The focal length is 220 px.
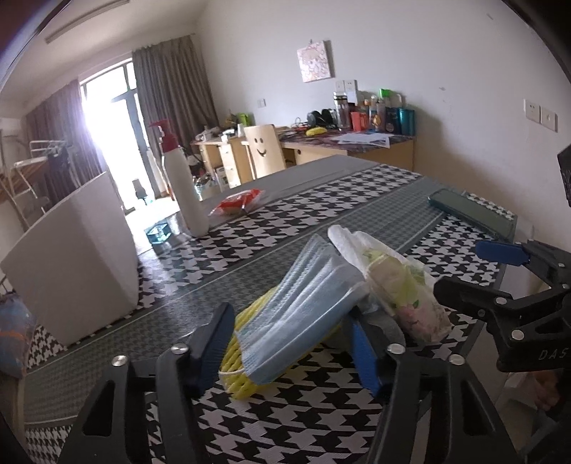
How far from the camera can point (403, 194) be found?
35.0 cm

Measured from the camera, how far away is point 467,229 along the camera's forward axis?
0.240 meters

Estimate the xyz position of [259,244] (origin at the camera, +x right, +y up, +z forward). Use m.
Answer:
(-0.037, 0.005, 0.290)

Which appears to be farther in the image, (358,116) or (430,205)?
(358,116)

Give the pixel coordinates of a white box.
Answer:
(71, 261)

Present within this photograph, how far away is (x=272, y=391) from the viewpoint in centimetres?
13.6

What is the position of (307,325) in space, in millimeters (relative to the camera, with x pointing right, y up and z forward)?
(11, -40, 109)

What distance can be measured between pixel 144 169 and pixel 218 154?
166.9 cm

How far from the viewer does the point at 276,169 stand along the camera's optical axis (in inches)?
44.24

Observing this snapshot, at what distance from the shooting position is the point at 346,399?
0.397 ft

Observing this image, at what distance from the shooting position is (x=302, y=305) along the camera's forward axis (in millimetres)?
116

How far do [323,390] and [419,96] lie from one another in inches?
48.54

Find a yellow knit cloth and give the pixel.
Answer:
(239, 368)

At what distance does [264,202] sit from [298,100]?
60.45 inches

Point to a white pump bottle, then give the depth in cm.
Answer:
(186,193), 29.3 cm

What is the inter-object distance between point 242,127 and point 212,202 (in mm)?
1534

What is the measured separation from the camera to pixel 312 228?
0.298m

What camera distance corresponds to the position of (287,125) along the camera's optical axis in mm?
1747

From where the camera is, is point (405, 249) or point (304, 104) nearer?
point (405, 249)

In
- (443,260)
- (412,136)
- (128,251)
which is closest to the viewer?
(443,260)
